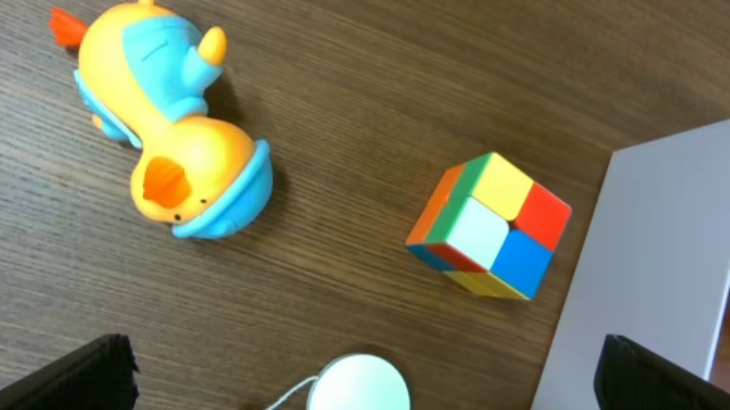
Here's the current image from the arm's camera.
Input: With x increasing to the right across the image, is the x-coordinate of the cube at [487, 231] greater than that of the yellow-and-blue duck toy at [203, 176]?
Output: Yes.
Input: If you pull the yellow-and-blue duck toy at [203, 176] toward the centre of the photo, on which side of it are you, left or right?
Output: Right.
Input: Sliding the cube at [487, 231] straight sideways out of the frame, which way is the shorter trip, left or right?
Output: Right.
